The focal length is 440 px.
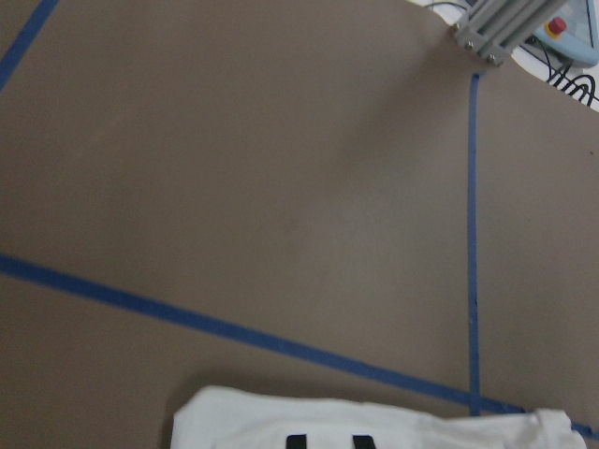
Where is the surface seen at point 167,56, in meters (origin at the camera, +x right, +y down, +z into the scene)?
(-0.107, -0.138, 0.352)

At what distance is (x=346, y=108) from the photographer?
1.333ft

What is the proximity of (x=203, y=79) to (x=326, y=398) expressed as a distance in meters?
0.26

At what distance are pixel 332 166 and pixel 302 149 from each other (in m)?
0.03

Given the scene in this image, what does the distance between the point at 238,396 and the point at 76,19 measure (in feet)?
0.99

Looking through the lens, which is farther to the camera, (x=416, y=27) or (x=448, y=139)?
(x=416, y=27)

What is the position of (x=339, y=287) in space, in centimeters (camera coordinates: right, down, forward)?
(3.0, 4.6, 33.3)

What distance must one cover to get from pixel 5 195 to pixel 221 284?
5.70 inches

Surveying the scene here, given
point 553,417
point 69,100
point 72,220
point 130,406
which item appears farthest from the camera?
point 553,417

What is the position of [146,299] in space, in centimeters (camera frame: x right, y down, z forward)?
(-9.8, 4.6, 27.8)

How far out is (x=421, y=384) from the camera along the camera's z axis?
33.0cm

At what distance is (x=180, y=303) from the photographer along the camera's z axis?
28.4 cm

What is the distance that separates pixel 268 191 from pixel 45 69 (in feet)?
0.59

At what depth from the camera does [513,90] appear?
1.707 feet

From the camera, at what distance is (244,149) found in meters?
0.35

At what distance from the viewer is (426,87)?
461 millimetres

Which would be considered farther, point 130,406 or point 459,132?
point 459,132

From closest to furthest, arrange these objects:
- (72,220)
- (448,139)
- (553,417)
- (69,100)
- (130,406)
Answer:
(130,406) < (72,220) < (69,100) < (553,417) < (448,139)

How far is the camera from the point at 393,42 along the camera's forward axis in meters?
0.47

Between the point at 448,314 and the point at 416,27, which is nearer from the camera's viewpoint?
the point at 448,314

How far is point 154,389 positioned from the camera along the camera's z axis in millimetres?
259

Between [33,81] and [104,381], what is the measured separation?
0.21 meters

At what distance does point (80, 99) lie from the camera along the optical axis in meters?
0.31
